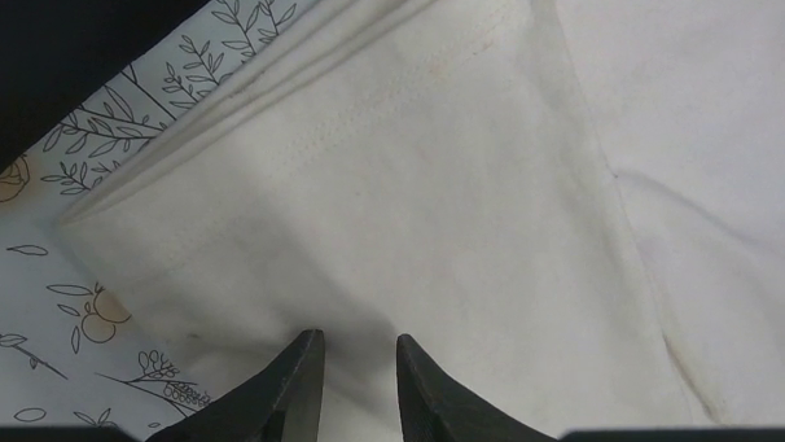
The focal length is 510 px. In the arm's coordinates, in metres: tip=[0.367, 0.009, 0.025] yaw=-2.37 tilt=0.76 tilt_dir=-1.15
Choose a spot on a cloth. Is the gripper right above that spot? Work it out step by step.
Cloth: at (438, 204)
Where the gripper would land: (348, 337)
Offset right in the picture ≈ 0.028 m
Offset up in the picture ≈ 0.041 m
Picture right, in the arm's axes = (cos(yaw), sin(yaw)) = (cos(-2.37), sin(-2.37)) = (-0.717, -0.697)
Picture up, in the arm's axes = (-sin(yaw), cos(yaw)) = (0.697, -0.717)
Move = offset right × picture right + offset up × picture up = 0.028 × (-0.717, -0.697) + 0.041 × (0.697, -0.717) = (0.009, -0.049) m
New position = tip + move = (0.367, 0.009) + (0.009, -0.049) = (0.376, -0.040) m
Length of the move = √(0.009² + (-0.049)²) = 0.050 m
Lined up (within 0.02 m)? 0.050 ≥ 0.02, so no
